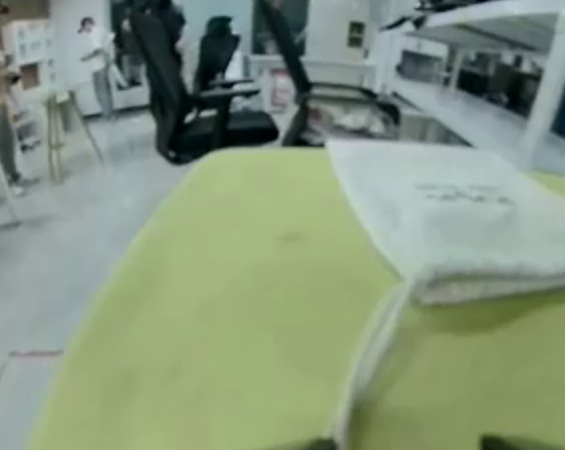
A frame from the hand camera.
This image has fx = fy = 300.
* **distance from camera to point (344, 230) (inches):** 9.2
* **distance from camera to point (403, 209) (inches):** 9.6
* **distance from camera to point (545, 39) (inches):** 30.8
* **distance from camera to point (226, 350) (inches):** 5.7
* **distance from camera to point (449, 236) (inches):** 7.8
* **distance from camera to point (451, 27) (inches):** 44.4
